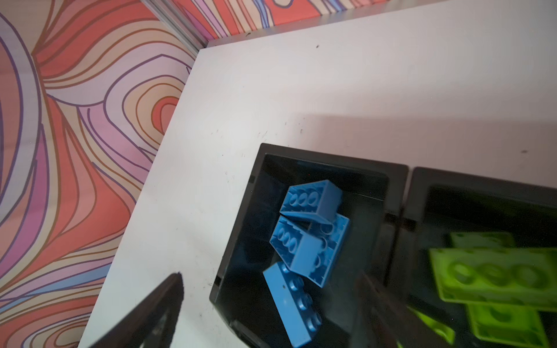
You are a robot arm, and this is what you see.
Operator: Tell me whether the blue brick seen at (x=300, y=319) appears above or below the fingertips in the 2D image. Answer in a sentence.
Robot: The blue brick seen at (x=300, y=319) appears below the fingertips in the 2D image.
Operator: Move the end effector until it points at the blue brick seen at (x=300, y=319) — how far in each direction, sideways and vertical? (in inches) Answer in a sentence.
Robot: In the wrist camera view, aligning the jaws with the blue brick seen at (x=300, y=319) takes a move of 1in to the right and 4in down.
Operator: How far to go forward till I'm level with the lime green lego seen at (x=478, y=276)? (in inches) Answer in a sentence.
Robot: Measured along the approach axis, the fingertips are short of the lime green lego seen at (x=478, y=276) by 1in.
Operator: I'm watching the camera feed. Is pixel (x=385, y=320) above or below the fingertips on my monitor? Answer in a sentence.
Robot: In the frame, pixel (x=385, y=320) is below the fingertips.
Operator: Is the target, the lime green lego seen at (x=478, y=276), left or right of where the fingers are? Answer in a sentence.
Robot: To bring the tool in line with the lime green lego seen at (x=478, y=276), nudge it right.
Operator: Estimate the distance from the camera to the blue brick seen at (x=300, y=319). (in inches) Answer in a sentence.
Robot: The range from the camera to the blue brick seen at (x=300, y=319) is 7in.
